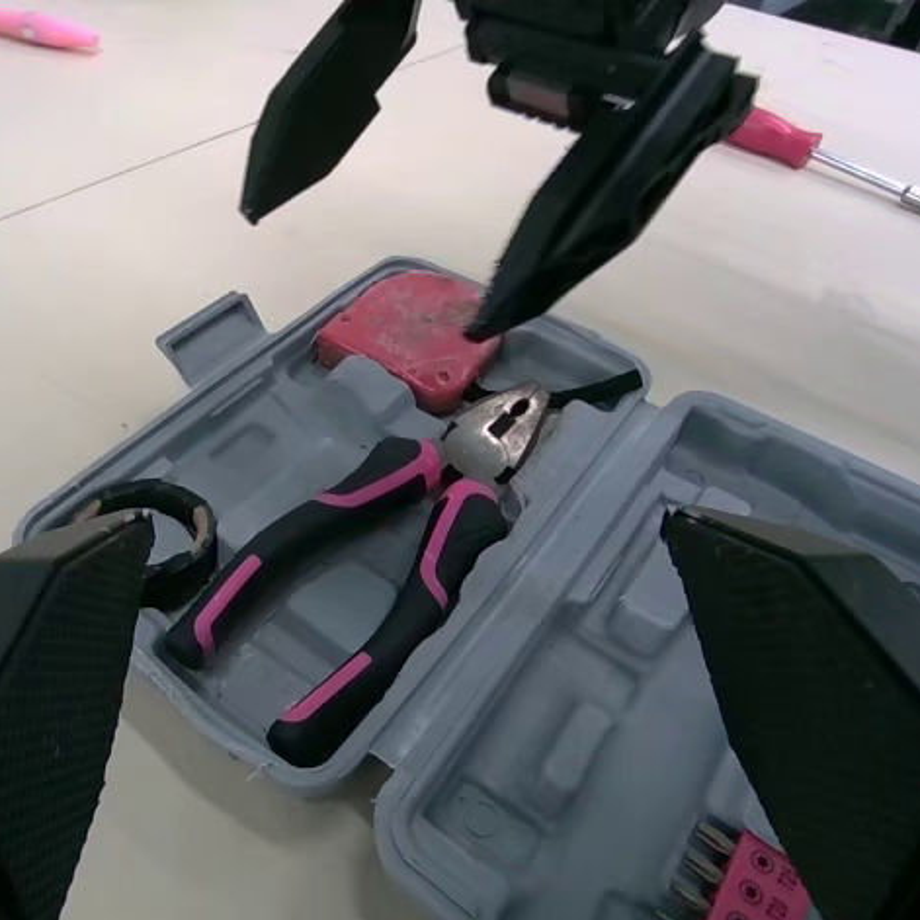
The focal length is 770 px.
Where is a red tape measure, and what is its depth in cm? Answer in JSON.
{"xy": [403, 333], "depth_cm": 28.4}
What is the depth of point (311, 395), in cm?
26.8
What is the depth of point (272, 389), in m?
0.268
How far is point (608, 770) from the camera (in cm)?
18.2
